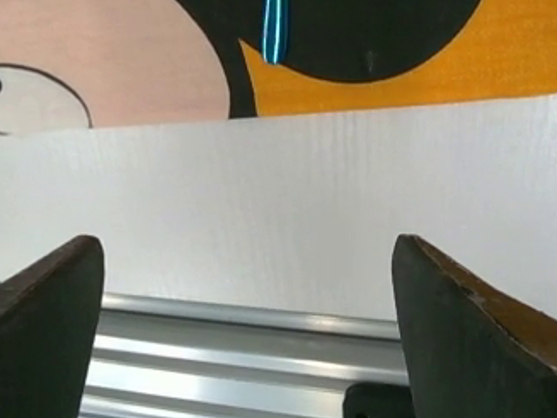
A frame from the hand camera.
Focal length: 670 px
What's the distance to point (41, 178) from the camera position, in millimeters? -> 342 mm.
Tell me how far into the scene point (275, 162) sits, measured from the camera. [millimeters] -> 305 mm.
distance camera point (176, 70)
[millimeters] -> 291 mm.
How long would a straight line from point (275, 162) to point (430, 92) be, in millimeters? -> 77 mm.
